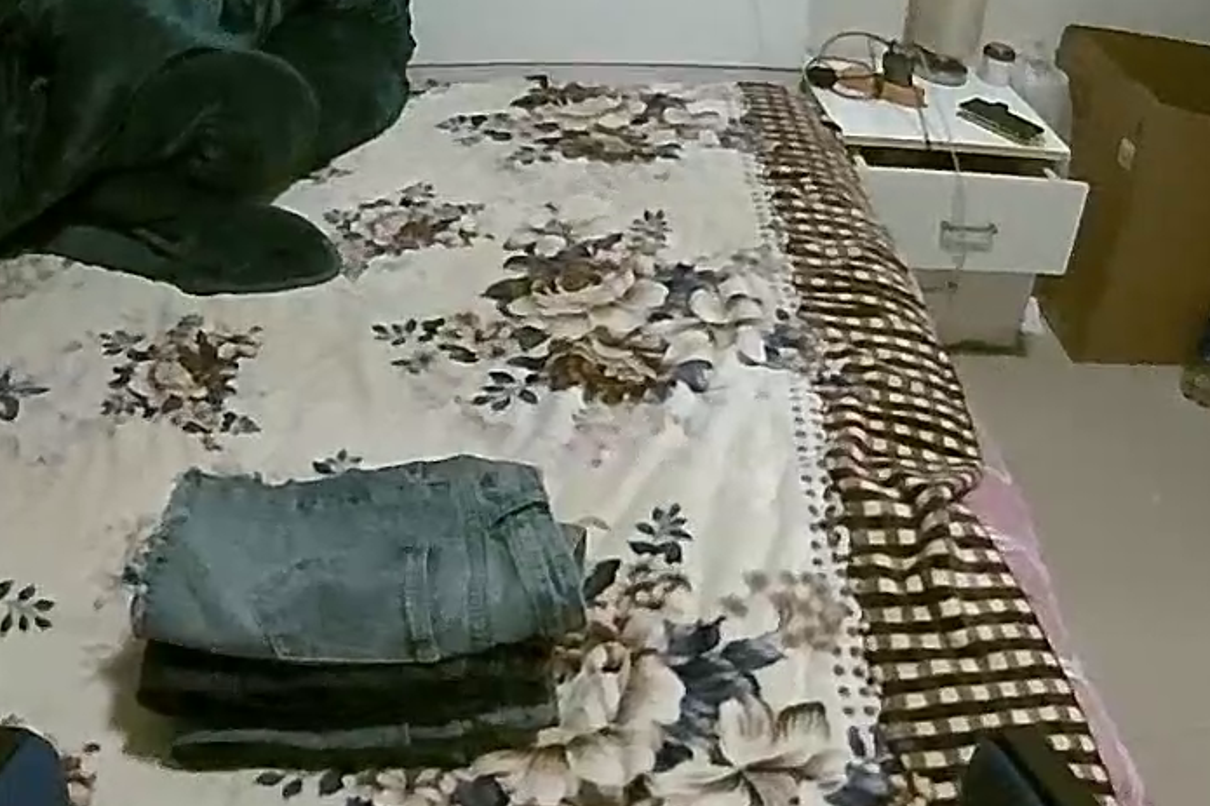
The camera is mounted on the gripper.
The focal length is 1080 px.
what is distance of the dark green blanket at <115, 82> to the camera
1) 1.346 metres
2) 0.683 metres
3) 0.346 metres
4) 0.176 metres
1)
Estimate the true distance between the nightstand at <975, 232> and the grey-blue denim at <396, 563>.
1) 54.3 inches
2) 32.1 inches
1)
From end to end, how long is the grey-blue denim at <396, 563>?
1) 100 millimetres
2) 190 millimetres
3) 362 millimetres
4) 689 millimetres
3)
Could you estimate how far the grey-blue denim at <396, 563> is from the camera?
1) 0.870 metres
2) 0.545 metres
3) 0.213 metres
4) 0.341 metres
1)
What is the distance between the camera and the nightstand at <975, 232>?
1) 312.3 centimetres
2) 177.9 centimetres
2)
